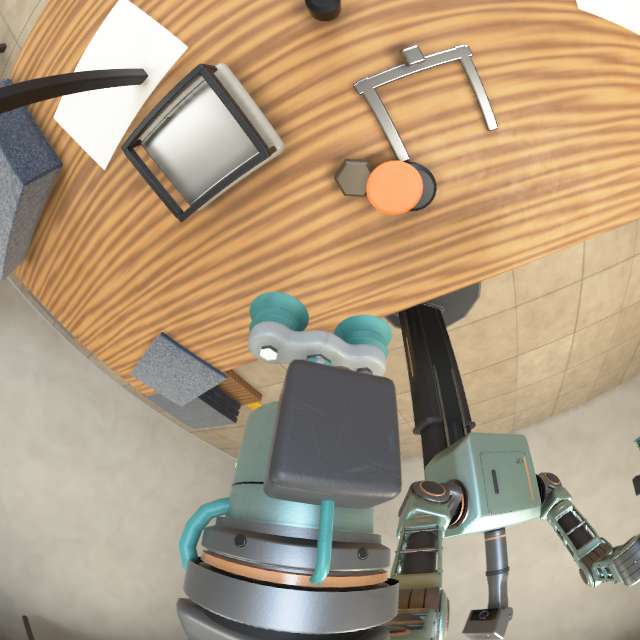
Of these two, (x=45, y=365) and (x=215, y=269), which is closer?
(x=215, y=269)

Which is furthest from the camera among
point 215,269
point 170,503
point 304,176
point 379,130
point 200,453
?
point 200,453

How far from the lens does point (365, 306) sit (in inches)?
28.72

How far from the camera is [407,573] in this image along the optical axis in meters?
0.285

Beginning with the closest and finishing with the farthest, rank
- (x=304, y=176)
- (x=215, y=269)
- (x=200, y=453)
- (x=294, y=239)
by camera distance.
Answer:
1. (x=304, y=176)
2. (x=294, y=239)
3. (x=215, y=269)
4. (x=200, y=453)

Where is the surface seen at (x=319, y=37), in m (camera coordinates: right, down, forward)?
(-0.001, -0.489, 0.315)

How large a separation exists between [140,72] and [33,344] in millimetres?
3428

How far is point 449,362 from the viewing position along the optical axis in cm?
109.2

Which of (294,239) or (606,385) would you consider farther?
(606,385)

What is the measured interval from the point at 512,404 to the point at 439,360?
88.63 inches

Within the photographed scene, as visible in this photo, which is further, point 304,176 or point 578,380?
point 578,380

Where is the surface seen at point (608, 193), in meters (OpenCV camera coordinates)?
(0.731, -0.321, 0.393)

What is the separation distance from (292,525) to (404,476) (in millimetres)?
4132

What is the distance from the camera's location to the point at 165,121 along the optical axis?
36.9cm

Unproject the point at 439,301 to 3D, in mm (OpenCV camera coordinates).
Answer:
(605, -94, 1344)

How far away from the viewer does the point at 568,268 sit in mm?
1345

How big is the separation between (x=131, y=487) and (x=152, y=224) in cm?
355.3

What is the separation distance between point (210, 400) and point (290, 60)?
239.4 centimetres

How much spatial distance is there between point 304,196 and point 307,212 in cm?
3.7

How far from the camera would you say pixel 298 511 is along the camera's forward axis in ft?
0.213

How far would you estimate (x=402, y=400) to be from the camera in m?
2.466

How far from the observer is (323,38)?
0.316m

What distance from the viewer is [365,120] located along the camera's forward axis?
0.423 meters
